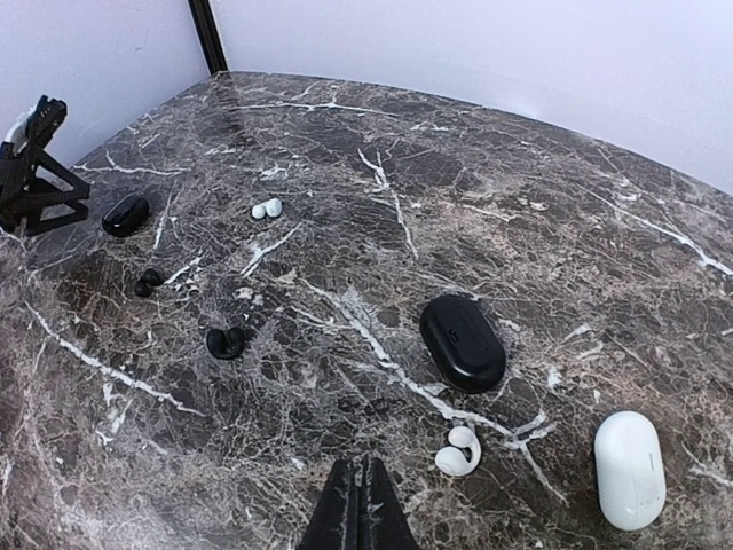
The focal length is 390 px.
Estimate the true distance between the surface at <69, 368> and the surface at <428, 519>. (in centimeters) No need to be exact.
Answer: 29 cm
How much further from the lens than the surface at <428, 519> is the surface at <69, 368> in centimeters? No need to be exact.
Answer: 8 cm
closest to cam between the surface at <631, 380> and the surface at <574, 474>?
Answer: the surface at <574, 474>
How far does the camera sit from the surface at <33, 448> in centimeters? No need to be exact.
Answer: 21 cm
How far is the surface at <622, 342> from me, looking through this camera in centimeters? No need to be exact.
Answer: 22 cm
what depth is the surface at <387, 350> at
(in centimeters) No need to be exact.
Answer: 24 cm
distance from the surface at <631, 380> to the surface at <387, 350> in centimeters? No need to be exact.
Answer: 16 cm
